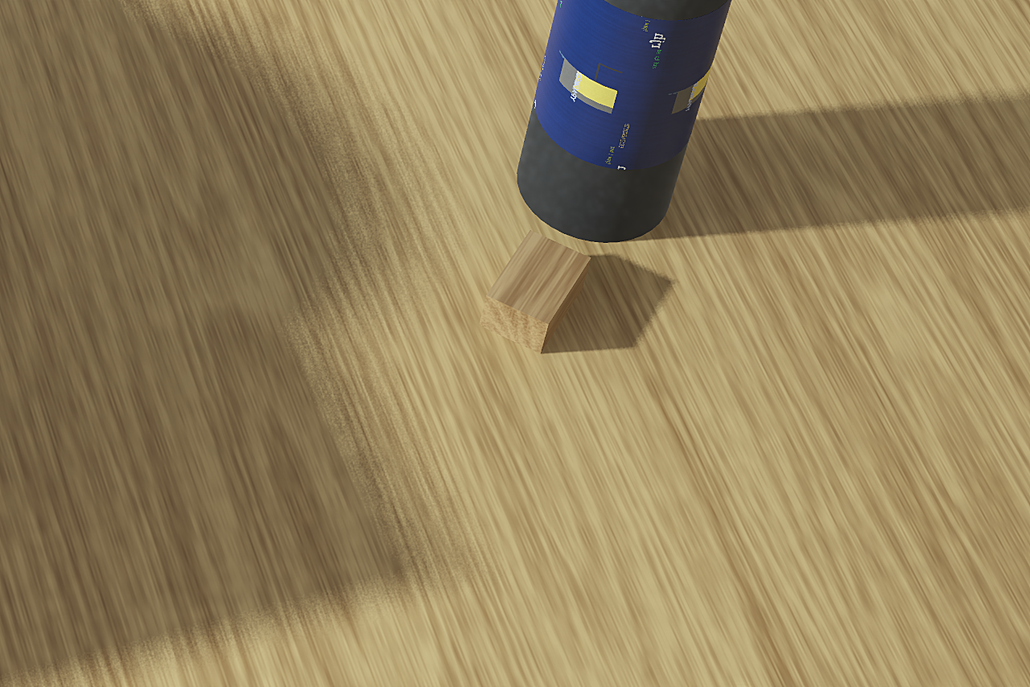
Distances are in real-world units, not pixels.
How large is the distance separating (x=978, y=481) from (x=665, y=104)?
0.177 metres

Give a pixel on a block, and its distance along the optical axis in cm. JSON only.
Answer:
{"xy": [534, 291], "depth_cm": 104.1}

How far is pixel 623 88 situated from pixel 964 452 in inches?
7.17

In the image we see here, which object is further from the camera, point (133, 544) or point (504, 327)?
point (504, 327)

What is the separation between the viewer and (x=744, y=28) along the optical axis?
46.38 inches

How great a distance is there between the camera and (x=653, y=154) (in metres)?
1.054

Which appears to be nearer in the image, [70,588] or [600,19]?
[70,588]

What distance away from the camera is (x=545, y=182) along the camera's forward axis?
1.076 metres

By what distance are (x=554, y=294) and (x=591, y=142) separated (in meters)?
0.057

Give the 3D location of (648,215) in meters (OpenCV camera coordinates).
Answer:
(0.050, -0.048, 1.084)

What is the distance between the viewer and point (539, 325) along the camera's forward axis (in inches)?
40.74

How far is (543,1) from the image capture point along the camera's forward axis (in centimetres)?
116.8

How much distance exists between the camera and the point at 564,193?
1072 millimetres

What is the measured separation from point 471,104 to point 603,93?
105 millimetres

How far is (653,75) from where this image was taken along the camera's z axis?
1.020 m

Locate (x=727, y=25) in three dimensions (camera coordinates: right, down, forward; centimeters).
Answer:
(8.7, -13.0, 117.8)

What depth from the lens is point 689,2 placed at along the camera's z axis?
0.996 m
